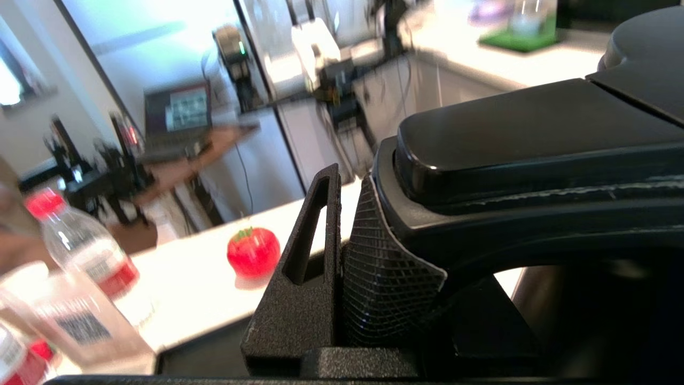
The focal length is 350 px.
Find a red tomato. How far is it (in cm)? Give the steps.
Location: (254, 251)
Opposite edges: (253, 227), (253, 281)
Apparent span = 281 - 227 = 54 px
True span ≈ 7.8 cm
Depth = focal length × true span / apparent span = 350 × 7.8 / 54 = 50.6 cm
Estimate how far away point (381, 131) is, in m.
1.685
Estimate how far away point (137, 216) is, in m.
1.109
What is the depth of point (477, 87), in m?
1.069
